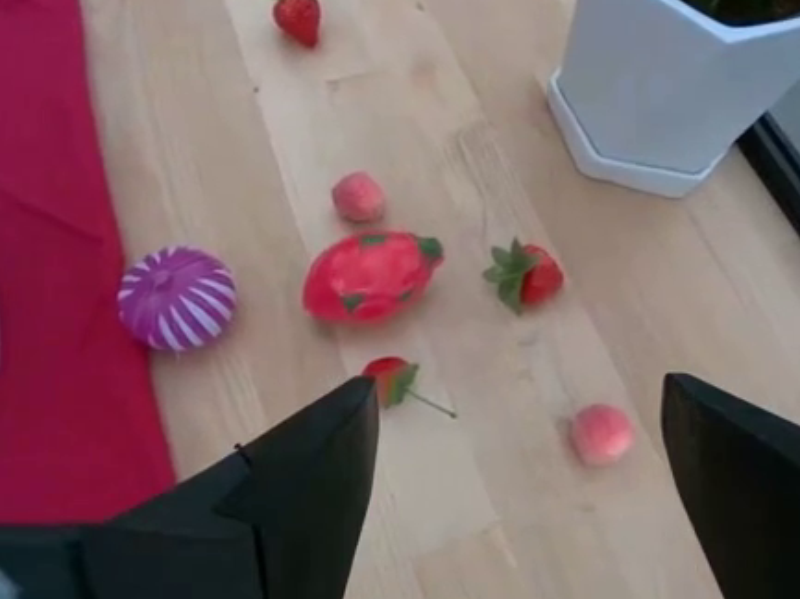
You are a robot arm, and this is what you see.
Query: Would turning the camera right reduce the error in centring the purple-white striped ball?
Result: no
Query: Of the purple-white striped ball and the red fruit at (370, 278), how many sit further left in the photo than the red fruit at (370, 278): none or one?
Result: one
